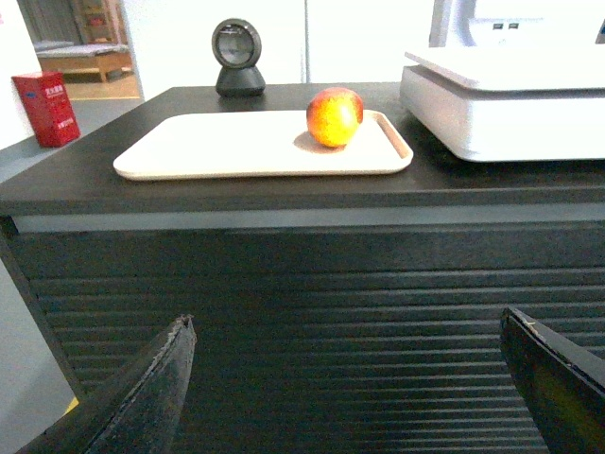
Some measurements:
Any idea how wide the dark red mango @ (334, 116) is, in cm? 6.0cm
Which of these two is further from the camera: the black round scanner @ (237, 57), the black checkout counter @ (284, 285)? the black round scanner
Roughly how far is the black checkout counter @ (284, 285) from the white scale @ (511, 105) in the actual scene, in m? 0.261m
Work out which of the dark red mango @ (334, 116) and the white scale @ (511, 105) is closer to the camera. the white scale
